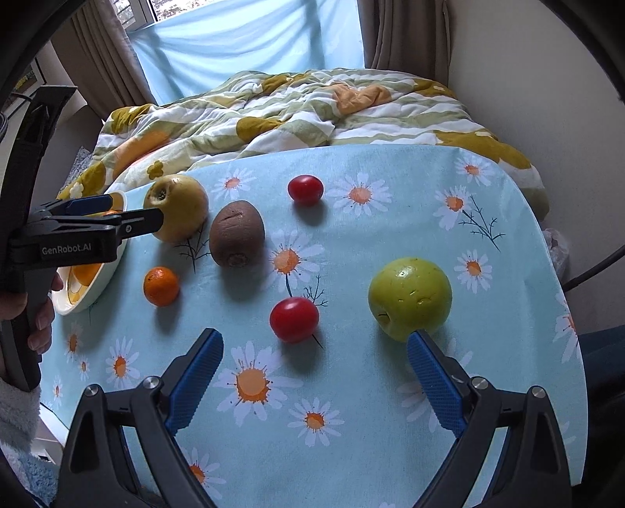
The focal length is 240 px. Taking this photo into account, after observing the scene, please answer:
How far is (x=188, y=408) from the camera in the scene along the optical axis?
70 millimetres

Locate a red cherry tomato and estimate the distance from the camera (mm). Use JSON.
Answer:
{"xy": [294, 319], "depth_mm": 152}

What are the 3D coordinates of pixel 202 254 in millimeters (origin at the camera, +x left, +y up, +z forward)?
(108, 12, 217)

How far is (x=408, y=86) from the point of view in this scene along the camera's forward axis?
2.197 ft

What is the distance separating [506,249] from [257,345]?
24.0 cm

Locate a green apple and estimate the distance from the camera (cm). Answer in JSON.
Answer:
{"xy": [410, 299], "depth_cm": 12.2}

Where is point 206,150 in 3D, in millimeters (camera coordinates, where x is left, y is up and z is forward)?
(321, 354, 615)

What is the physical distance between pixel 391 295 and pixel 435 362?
0.173 feet

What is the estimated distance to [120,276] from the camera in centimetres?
22.3

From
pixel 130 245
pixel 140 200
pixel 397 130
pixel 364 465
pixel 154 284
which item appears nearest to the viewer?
pixel 364 465

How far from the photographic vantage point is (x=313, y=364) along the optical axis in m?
0.159

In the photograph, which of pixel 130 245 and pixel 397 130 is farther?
pixel 397 130

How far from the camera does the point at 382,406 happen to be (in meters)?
0.138

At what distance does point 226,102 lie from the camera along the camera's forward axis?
2.496 feet

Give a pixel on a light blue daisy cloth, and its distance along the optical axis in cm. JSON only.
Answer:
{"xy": [352, 410], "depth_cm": 14.0}

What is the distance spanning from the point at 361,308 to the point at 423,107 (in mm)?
770

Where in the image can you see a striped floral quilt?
(297,106)

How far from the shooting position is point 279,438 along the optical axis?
0.443 feet

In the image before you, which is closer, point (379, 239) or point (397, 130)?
point (379, 239)

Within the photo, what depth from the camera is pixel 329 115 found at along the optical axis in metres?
0.599

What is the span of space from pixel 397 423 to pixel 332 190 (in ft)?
0.694
